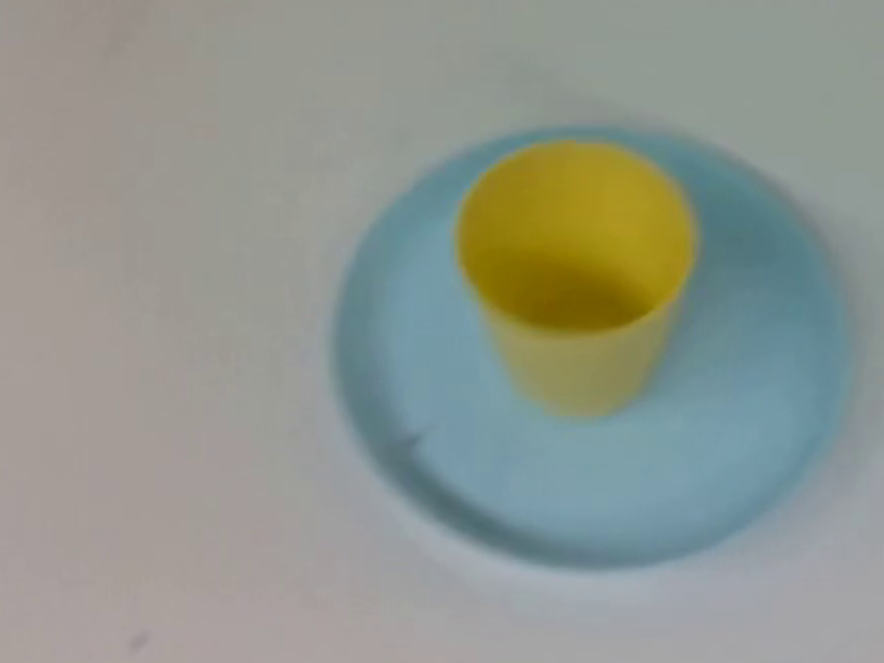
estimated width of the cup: 7.6 cm
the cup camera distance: 43.9 cm
